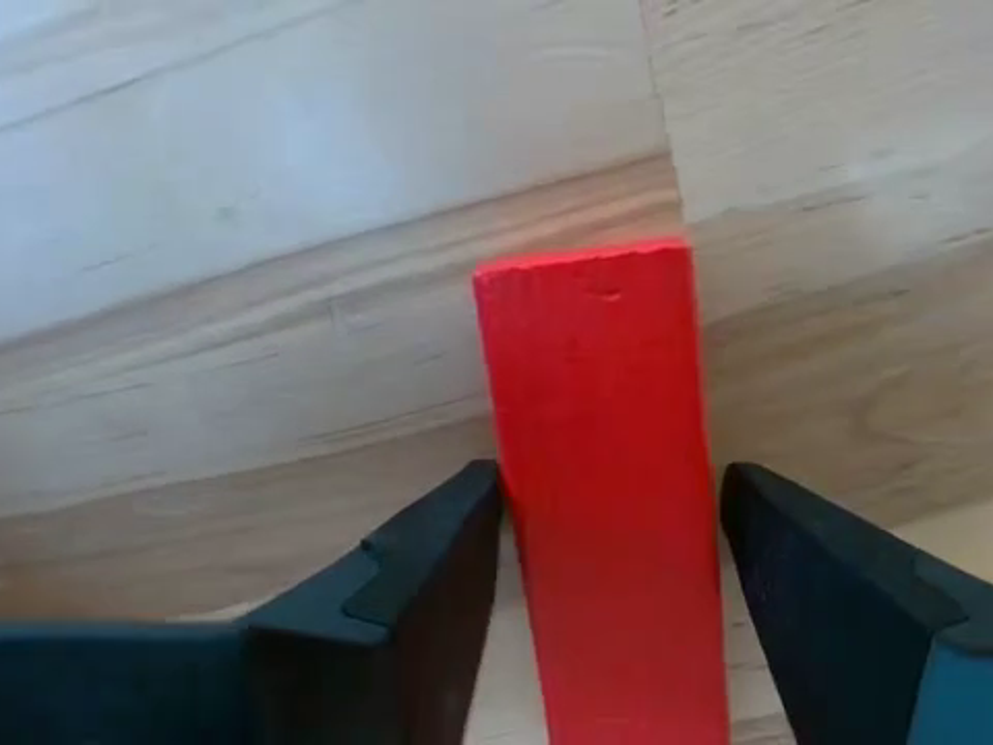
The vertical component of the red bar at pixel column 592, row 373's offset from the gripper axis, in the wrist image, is 26mm up.
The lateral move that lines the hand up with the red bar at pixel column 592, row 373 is 7mm left.
